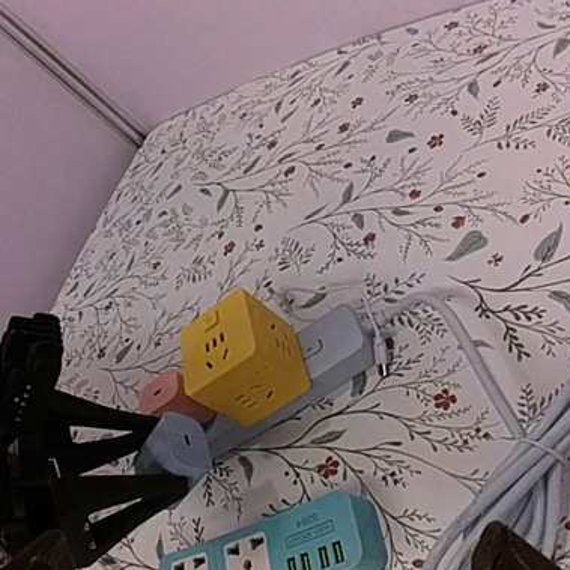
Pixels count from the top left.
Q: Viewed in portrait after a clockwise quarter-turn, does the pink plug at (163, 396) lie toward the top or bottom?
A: top
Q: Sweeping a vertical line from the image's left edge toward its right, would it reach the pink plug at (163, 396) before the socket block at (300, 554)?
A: yes
